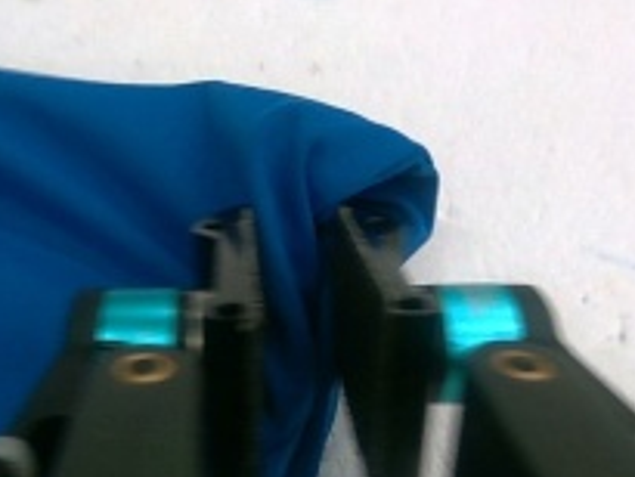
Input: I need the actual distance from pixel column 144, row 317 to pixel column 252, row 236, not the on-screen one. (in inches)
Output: about 1.0 inches
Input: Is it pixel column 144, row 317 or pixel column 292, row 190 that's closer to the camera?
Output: pixel column 144, row 317
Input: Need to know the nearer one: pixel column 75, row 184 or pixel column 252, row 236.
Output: pixel column 252, row 236
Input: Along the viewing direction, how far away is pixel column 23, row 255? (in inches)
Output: about 4.7 inches
